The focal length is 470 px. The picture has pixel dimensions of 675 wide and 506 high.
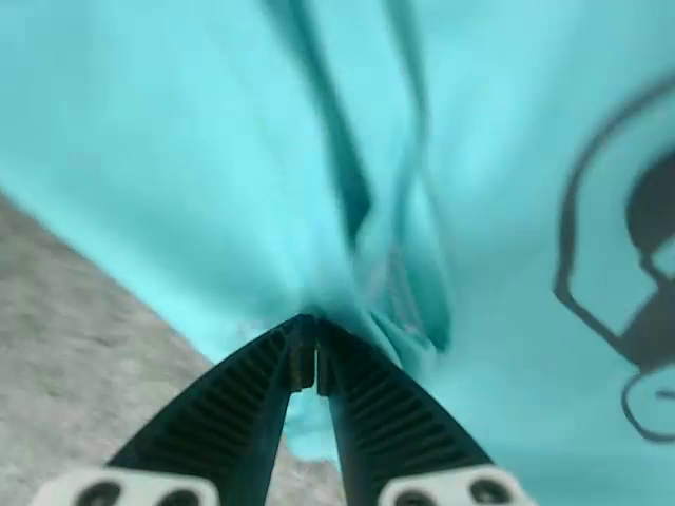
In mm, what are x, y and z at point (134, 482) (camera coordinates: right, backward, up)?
(-31, -70, -34)

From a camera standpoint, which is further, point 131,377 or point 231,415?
point 131,377

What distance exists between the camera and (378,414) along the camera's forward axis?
9.5cm

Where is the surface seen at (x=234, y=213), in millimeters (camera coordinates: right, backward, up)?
(-29, -120, 10)

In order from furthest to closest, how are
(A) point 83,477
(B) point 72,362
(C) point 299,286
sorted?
(B) point 72,362 > (C) point 299,286 > (A) point 83,477

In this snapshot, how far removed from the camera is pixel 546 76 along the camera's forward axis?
0.10 metres

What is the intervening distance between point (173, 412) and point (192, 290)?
1.84 inches

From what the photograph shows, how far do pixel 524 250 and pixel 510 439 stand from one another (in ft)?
0.23

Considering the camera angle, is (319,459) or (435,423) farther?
(319,459)

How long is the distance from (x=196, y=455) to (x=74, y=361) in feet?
0.30

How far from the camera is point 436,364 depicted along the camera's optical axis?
0.457 feet

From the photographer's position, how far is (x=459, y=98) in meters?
0.10

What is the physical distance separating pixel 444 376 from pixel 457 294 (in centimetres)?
3.0

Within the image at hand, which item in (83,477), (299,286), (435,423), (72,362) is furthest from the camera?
(72,362)

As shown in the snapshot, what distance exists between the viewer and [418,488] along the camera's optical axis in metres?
0.07

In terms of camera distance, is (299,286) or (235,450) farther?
(299,286)

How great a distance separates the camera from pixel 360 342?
0.393 feet

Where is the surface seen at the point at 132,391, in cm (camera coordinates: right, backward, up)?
(-7.0, -15.6, -4.5)

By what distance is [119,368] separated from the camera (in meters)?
0.15

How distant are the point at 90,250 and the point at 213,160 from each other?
0.04 metres

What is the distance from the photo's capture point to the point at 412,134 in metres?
0.10

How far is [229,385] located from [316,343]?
0.03 metres

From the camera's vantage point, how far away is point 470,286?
125mm
